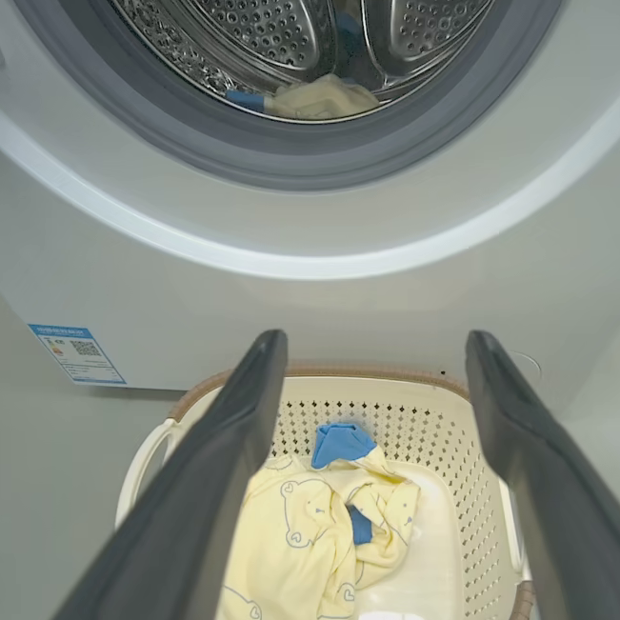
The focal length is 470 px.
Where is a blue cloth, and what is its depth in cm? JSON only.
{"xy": [345, 442], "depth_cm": 48.2}
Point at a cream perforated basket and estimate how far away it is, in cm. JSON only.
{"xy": [459, 588], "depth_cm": 41.4}
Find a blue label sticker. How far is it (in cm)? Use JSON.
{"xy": [70, 342], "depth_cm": 49.6}
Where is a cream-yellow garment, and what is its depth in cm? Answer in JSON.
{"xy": [298, 570], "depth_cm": 43.4}
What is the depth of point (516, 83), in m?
0.296
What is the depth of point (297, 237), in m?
0.396
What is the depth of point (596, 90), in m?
0.292
